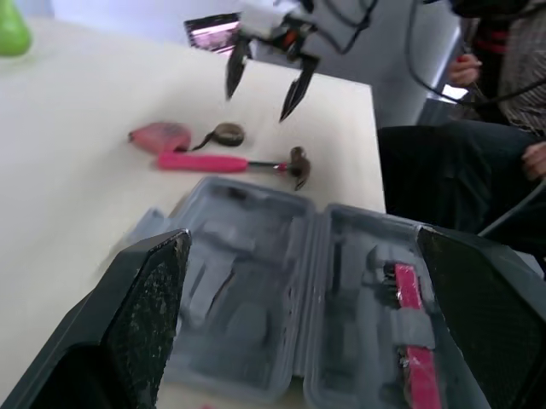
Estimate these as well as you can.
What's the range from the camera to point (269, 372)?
Point (269, 372) sits about 0.200 m away.
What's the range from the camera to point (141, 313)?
Point (141, 313) sits about 0.066 m away.
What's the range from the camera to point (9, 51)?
Point (9, 51) sits about 0.544 m away.
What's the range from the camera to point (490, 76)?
Point (490, 76) sits about 0.891 m away.
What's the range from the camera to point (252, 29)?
Point (252, 29) sits about 0.335 m away.
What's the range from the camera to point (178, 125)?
Point (178, 125) sits about 0.426 m away.
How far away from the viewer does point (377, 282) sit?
Depth: 0.264 m.
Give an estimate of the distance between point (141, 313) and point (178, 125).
Roughly 0.393 m.
